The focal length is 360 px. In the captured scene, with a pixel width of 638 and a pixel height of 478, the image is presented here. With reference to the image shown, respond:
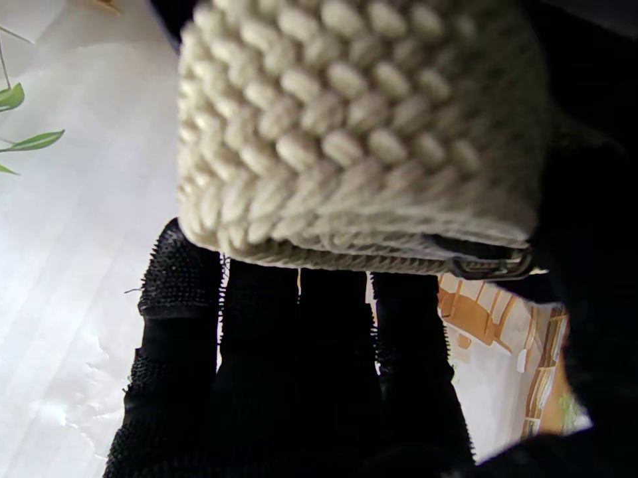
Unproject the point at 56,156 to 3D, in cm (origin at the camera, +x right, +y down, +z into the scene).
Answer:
(-23.0, -7.3, 32.4)

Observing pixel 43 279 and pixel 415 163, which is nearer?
pixel 415 163

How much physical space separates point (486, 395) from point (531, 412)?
9.28 inches

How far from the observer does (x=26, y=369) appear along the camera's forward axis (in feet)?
0.993

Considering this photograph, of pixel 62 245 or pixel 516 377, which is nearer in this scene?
pixel 62 245

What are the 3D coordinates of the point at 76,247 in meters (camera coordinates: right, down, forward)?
(-0.213, 0.008, 0.324)

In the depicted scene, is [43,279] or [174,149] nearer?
[43,279]

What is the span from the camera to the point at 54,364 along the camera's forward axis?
0.311m

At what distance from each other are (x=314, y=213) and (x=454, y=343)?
61.2cm

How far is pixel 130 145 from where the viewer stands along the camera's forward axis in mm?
350

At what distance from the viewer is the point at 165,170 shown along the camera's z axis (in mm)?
362

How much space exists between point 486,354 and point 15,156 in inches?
28.37

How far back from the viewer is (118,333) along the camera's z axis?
33.3 cm

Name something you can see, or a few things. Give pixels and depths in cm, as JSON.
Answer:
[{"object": "rolled belt", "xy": [357, 133], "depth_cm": 5.1}]

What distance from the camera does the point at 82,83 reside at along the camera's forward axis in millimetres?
340

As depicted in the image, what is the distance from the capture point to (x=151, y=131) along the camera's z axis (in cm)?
35.9

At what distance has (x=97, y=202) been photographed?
334mm

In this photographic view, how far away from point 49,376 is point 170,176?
0.666 feet
